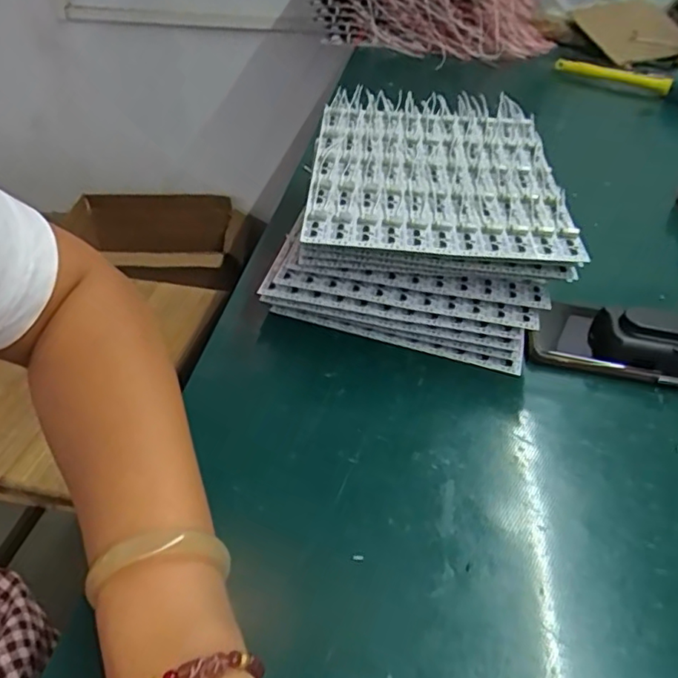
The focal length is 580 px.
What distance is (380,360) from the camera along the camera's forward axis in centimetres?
43.0

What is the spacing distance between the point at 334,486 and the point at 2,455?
0.45 metres

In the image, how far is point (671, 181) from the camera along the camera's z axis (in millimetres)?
956

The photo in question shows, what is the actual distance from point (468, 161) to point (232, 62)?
105.0 centimetres

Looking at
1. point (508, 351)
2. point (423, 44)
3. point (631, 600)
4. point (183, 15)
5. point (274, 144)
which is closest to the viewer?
point (631, 600)

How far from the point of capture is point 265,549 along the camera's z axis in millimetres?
309

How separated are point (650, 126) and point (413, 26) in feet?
1.45

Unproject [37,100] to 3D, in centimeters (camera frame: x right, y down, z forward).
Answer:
(-78.8, -62.3, 150.6)

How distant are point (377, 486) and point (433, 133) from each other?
1.114ft

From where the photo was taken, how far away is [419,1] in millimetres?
997

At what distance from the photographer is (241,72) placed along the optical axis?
135.5 cm

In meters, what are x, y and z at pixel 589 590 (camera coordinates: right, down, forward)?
(0.131, 0.132, 0.302)

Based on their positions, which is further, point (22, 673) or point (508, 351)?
point (508, 351)

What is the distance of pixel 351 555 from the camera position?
1.017 ft

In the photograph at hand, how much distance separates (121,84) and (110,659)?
5.014 feet

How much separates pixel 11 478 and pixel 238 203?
1.11 m

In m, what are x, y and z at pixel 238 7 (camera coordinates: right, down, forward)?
(-0.191, -0.630, 1.095)

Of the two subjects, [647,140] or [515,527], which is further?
[647,140]

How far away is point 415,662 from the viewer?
26.9cm

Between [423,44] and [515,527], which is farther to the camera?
[423,44]

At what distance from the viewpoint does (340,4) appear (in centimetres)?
105.8

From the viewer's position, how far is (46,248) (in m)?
0.30

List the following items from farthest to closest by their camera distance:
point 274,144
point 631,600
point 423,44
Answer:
point 274,144 > point 423,44 > point 631,600
